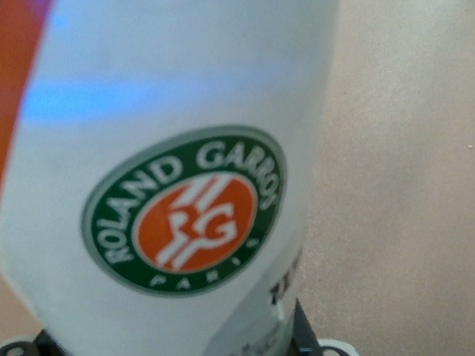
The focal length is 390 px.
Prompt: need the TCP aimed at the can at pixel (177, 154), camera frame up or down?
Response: up

